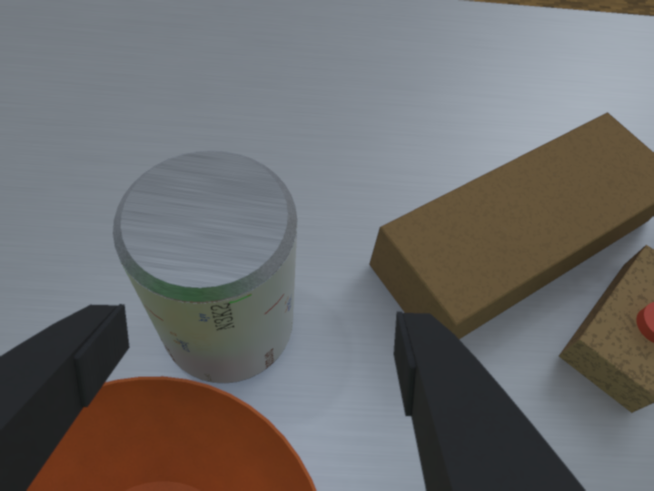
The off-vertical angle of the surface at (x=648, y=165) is 90°.
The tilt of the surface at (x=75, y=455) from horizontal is 51°.
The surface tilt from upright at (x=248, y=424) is 28°.
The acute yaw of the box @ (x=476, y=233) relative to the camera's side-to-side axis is 32°.
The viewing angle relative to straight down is 31°.
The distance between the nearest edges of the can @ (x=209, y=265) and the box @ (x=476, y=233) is 0.056 m.
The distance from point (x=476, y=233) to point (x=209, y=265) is 0.161 m.
